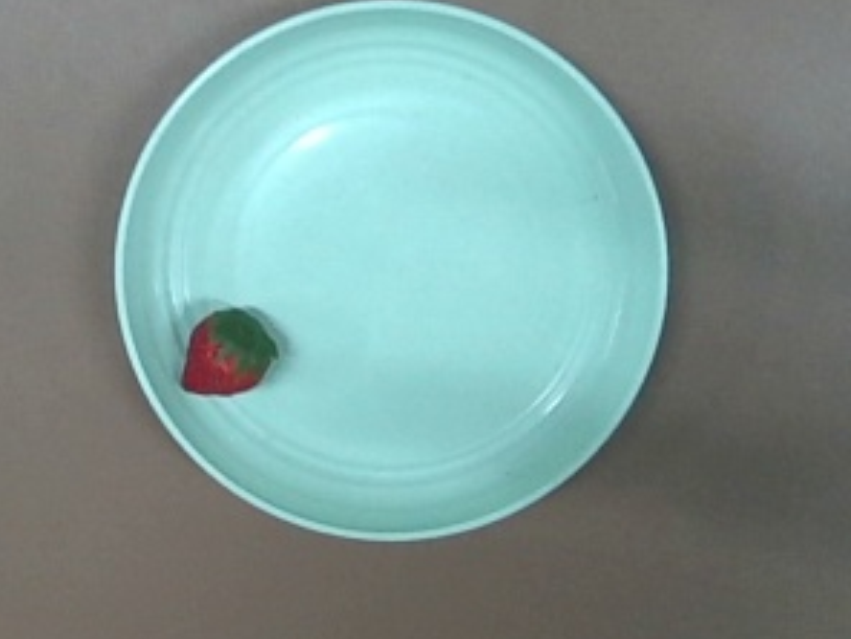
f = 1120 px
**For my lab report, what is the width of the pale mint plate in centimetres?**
About 19.8 cm across.

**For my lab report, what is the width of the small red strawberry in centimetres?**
About 3.3 cm across.

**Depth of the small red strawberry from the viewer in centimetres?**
About 40.8 cm from the camera.

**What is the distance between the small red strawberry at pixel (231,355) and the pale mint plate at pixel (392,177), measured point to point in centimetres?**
Best guess: 8.8 cm.

